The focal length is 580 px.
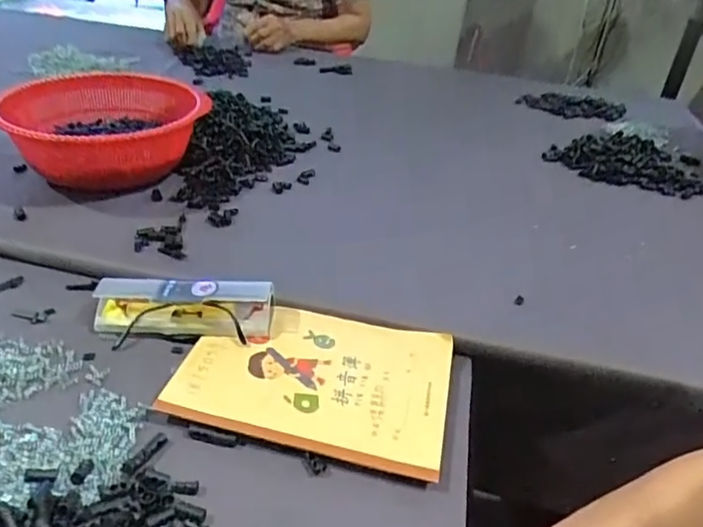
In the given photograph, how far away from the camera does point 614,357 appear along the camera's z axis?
80.3 centimetres

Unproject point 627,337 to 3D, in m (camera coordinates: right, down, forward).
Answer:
(0.361, 0.098, 0.790)

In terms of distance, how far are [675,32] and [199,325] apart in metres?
2.30

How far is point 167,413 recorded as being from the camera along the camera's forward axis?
422 mm

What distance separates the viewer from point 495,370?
0.52 meters

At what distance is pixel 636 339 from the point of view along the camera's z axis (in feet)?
2.60

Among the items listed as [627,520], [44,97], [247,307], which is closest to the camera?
[627,520]

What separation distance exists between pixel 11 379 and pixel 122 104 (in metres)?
0.46

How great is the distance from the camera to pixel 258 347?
1.592ft

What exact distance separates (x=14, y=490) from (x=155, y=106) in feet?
1.85

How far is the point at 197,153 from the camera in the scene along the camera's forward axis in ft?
2.39

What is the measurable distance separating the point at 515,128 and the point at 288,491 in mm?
846

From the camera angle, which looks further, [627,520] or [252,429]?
[252,429]

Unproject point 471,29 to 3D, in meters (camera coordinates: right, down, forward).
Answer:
(0.502, -0.987, 2.493)

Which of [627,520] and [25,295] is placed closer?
[627,520]

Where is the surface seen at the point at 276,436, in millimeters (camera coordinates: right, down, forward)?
(-54, 124, 413)

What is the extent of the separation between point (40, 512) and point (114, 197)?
1.355ft

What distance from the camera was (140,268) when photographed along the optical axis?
0.57m

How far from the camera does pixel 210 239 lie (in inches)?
24.65

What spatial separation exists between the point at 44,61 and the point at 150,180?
2.043 feet

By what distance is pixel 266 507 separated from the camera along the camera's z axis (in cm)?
37.6

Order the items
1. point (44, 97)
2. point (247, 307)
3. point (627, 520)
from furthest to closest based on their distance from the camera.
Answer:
point (44, 97) > point (247, 307) > point (627, 520)

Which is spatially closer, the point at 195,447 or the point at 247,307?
the point at 195,447
